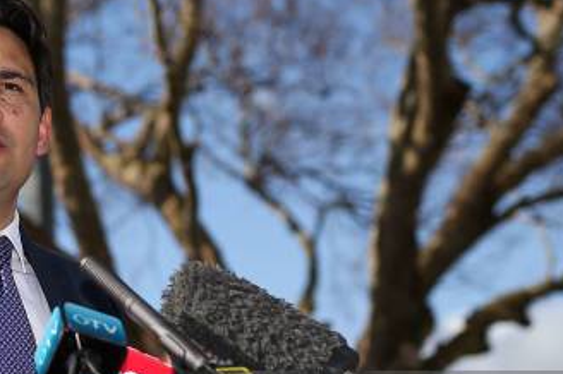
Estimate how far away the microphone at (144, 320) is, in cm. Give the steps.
Opposite edges: (82, 257), (203, 369)
Physical span parallel to the image plane ≈ 27.1 cm
Span in pixels = √((203 - 82)² + (369 - 257)²) = 165 px
Focal length ≈ 1510 px
Distance = focal length × physical span / span in pixels = 1510 × 27.1 / 165 = 248.0 cm
